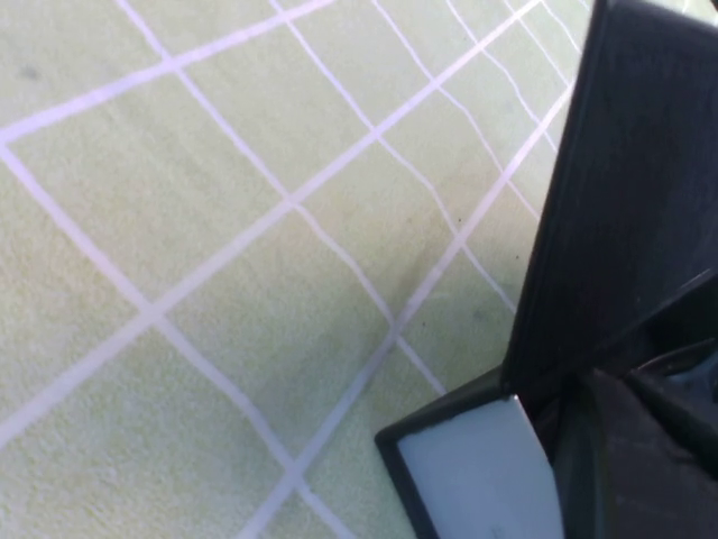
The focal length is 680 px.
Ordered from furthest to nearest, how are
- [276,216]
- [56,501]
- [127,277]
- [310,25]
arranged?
[310,25] > [276,216] > [127,277] > [56,501]

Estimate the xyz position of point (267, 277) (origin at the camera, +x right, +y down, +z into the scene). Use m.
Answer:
(-0.018, 0.000, 0.141)

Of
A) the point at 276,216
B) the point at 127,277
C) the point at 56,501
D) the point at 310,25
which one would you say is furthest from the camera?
the point at 310,25

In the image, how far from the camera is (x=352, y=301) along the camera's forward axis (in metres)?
0.154

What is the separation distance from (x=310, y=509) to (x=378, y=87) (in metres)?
0.126

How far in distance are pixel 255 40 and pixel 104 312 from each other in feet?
0.292

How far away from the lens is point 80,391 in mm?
107

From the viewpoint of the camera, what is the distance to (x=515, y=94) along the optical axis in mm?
262

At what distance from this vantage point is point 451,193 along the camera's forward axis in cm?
20.2

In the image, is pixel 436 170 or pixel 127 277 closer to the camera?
pixel 127 277

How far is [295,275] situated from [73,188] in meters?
0.047

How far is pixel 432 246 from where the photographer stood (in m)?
0.185

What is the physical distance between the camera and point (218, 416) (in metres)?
0.120

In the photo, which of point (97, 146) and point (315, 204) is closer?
point (97, 146)

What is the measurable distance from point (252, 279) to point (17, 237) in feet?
0.144

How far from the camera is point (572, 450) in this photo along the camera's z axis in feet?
0.330

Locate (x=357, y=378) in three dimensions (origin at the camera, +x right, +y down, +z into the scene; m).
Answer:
(0.001, 0.022, 0.146)

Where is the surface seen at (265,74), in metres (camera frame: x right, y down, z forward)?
(-0.022, -0.051, 0.170)

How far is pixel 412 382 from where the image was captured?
0.159 metres

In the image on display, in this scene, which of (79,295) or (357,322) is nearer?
(79,295)

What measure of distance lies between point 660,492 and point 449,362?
95mm

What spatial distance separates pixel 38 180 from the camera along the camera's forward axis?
118 millimetres

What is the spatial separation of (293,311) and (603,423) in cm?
6.9
